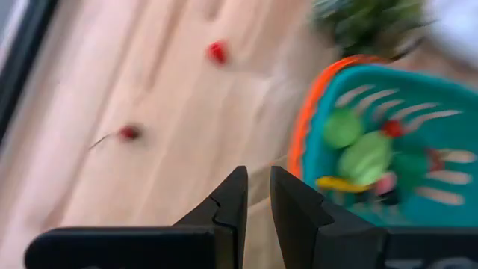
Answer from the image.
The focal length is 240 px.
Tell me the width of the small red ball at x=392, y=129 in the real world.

About 1.0 in, judging by the image.

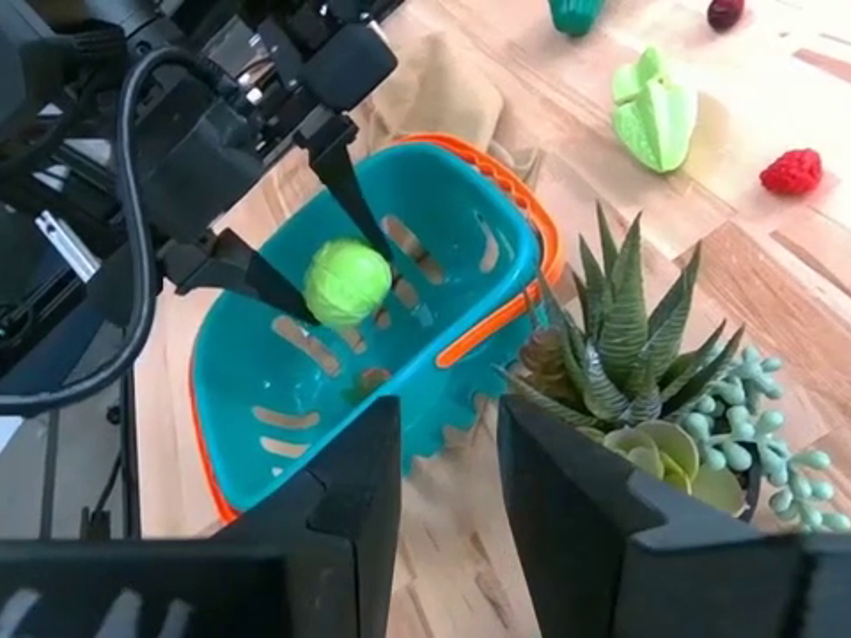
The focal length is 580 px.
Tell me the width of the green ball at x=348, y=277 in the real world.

About 1.6 in, judging by the image.

